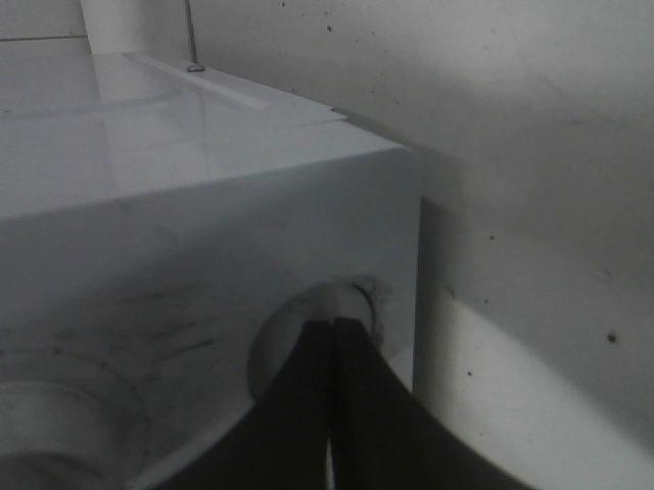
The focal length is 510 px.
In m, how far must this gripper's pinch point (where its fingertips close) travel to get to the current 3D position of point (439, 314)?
0.048

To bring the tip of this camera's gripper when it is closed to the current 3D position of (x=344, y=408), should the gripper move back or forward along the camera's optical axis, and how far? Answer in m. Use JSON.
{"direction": "back", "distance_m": 0.034}

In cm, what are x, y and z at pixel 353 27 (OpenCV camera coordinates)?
(0.8, -6.4, 16.4)

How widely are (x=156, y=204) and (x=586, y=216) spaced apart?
3.28 inches

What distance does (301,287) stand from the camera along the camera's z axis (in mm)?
110

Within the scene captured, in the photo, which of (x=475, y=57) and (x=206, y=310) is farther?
(x=475, y=57)

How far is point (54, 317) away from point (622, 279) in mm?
104

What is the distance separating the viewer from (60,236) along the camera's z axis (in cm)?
8.4

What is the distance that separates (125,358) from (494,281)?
0.289 feet

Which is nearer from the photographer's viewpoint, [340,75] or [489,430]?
[489,430]

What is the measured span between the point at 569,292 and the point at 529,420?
39 millimetres

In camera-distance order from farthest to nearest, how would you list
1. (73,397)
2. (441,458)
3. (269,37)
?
(269,37), (73,397), (441,458)

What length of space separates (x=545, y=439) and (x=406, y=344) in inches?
1.57

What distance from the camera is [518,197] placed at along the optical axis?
0.387 feet

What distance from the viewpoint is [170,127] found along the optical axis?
13.4 cm

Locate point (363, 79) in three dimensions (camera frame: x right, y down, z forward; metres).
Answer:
(0.012, -0.047, 0.165)

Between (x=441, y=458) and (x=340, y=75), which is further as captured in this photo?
(x=340, y=75)

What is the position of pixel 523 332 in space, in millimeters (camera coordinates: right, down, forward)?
(48, 26, 125)

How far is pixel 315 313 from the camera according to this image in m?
0.114

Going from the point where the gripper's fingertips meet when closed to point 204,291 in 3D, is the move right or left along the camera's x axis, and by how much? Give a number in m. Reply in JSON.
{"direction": "left", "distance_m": 0.024}

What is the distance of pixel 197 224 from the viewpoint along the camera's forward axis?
0.309ft

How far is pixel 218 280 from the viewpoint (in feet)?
0.326

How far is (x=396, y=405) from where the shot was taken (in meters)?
0.081

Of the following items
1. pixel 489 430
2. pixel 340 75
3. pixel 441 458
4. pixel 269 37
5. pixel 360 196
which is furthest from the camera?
pixel 269 37

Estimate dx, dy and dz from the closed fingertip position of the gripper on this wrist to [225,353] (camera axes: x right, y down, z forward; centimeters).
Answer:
(-2.1, -0.5, -1.5)

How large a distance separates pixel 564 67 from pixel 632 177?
0.025 meters

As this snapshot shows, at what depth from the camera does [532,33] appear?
0.106m
